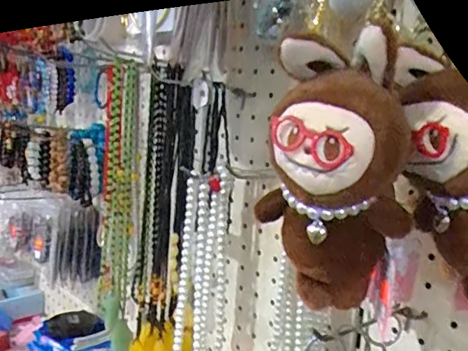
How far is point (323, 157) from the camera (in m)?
0.260
